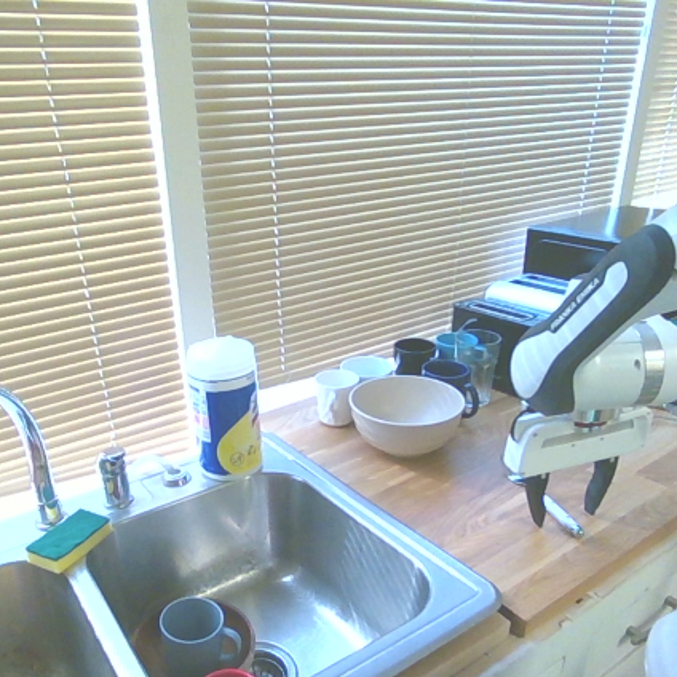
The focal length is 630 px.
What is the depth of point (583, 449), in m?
0.81
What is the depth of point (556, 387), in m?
0.64
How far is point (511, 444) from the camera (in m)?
0.80
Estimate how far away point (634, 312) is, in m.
0.54
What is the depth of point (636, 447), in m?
0.84
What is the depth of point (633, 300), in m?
0.53
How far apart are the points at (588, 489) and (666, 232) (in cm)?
48.1
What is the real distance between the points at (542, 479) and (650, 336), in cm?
25.1
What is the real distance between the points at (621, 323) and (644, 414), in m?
0.32
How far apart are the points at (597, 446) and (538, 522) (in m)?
0.13
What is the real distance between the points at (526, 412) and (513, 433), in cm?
3.1
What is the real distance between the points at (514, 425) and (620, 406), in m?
0.14
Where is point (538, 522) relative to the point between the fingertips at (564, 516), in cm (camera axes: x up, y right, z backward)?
-0.4, -4.5, 2.2
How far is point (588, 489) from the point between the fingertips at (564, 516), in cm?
5.1
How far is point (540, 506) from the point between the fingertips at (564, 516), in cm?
6.4
